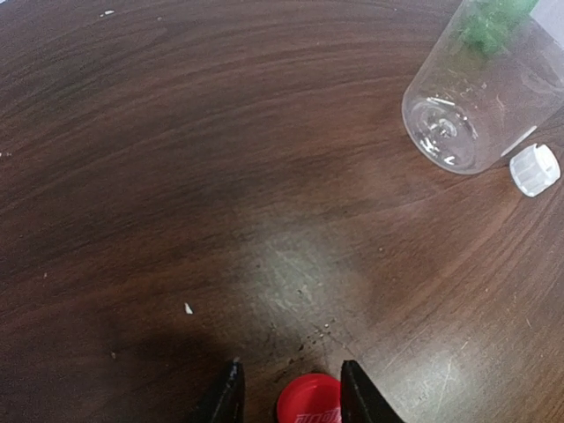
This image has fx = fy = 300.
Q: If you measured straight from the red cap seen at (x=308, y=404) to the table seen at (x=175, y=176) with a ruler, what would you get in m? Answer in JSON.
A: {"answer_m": 0.110}
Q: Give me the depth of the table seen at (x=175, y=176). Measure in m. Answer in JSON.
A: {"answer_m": 0.127}
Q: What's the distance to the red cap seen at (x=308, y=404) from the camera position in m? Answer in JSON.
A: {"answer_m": 0.093}
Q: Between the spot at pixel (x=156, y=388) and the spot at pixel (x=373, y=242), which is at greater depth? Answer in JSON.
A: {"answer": "spot at pixel (x=373, y=242)"}
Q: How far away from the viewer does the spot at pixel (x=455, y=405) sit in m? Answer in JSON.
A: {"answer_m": 0.107}
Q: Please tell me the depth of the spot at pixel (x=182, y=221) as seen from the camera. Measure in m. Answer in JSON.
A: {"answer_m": 0.120}
